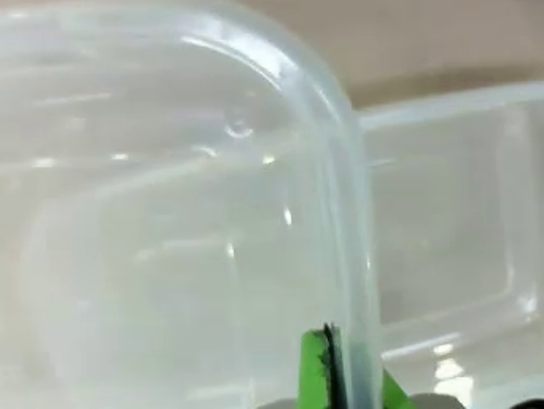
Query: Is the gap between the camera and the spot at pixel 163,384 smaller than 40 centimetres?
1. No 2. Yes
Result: 2
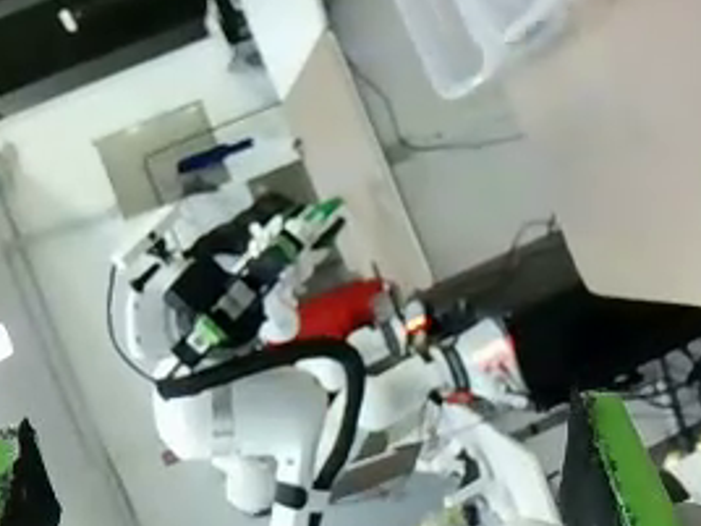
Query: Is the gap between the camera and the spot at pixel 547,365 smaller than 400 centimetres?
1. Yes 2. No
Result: 1
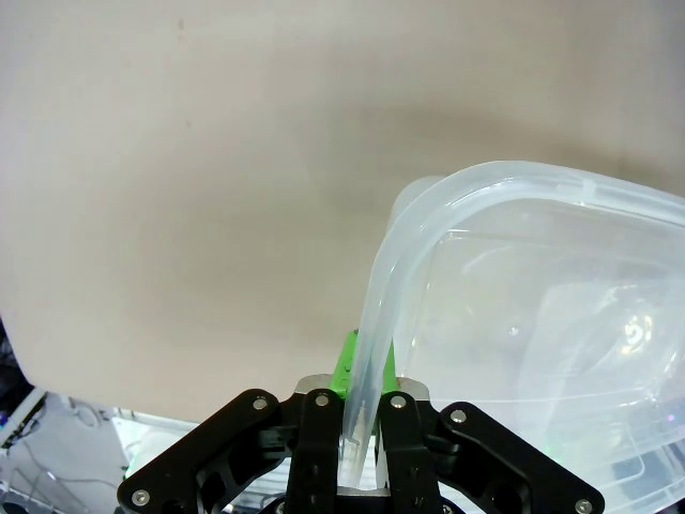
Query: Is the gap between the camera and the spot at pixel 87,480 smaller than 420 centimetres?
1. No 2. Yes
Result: 2
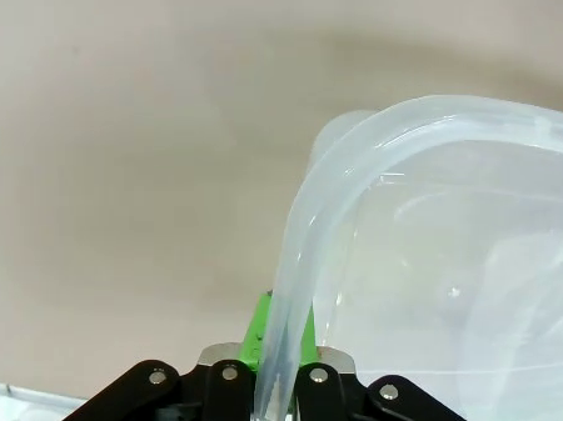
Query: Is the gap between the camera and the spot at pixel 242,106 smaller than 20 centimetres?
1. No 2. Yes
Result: 1
